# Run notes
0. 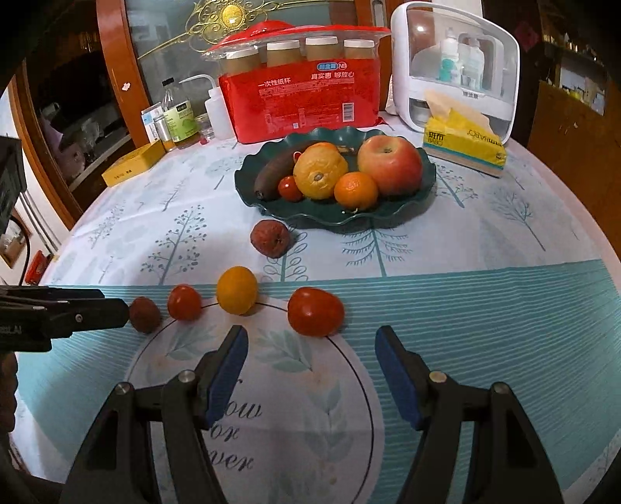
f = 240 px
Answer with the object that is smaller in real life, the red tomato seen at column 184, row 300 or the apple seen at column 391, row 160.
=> The red tomato
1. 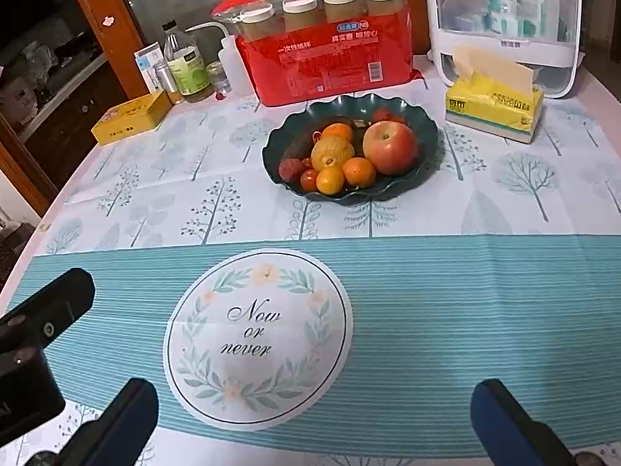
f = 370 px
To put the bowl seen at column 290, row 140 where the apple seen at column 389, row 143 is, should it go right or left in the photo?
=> Right
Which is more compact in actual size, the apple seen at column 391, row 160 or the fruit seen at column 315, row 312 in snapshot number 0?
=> The fruit
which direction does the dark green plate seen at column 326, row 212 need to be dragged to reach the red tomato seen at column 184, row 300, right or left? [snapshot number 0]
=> Left
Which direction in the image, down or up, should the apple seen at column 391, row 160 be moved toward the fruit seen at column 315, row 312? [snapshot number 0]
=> Down
